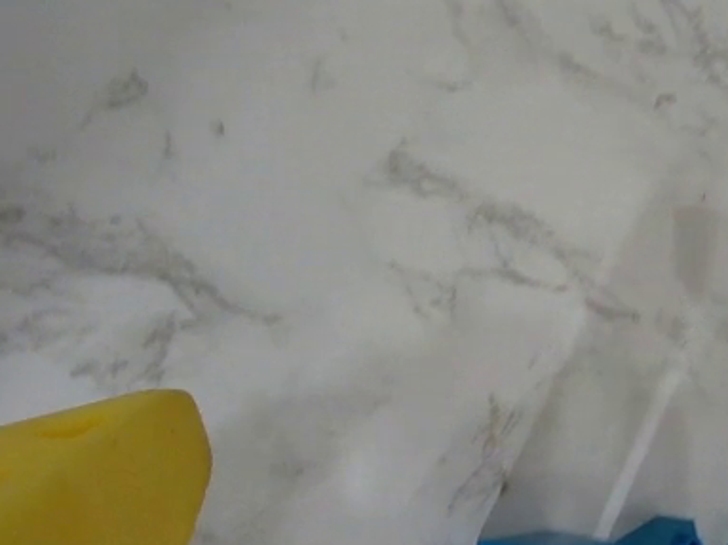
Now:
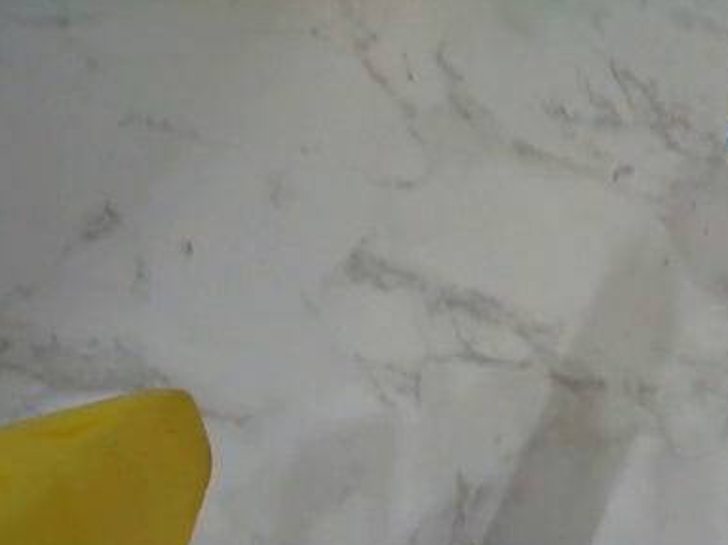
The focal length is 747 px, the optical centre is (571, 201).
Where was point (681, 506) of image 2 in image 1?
[706, 446]
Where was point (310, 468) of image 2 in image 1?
[341, 376]
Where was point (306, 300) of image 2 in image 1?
[342, 198]
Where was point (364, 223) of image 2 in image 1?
[404, 122]
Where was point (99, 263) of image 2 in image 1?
[123, 134]
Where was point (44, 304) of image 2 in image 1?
[62, 173]
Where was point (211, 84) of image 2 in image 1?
out of view
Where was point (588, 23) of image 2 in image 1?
out of view
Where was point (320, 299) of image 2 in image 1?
[356, 198]
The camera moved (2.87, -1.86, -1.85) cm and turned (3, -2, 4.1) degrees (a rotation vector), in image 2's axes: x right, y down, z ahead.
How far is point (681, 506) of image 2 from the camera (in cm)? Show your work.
Match in image 1: (706, 446)
Lens distortion: small
Without the rotation = (706, 446) rotated by (-3, 2, -4.1) degrees = (755, 481)
Disparity in x = 755 - 681 = 74 px
Pixels from centre = 755 - 571 = 184 px
Depth = (focal length * move right - pixels from centre * move ahead) / disparity = (747 * 2.87 - 184 * (-1.85)) / 74 = (2143.89 - (-340.4)) / 74 = 2484.29 / 74 = 33.6 cm
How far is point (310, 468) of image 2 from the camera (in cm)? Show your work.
Match in image 1: (341, 376)
Lens distortion: small
Without the rotation = (341, 376) rotated by (-3, 2, -4.1) degrees = (381, 431)
Disparity in x = 381 - 310 = 71 px
Pixels from centre = 381 - 571 = -190 px
Depth = (focal length * move right - pixels from centre * move ahead) / disparity = (747 * 2.87 - (-190) * (-1.85)) / 71 = (2143.89 - 351.5) / 71 = 1792.39 / 71 = 25.2 cm
